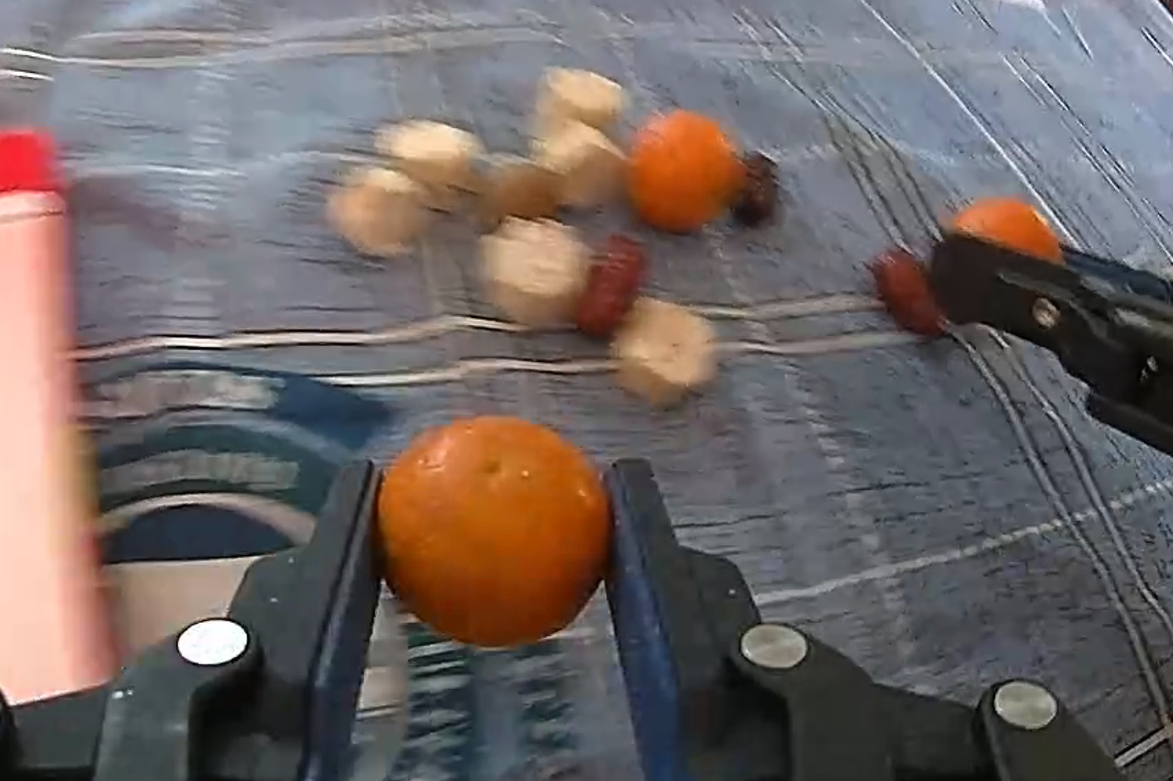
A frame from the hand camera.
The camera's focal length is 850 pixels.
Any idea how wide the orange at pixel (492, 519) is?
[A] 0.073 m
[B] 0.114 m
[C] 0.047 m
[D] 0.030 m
[D] 0.030 m
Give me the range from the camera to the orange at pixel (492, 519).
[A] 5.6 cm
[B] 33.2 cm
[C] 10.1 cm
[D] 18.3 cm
[C] 10.1 cm
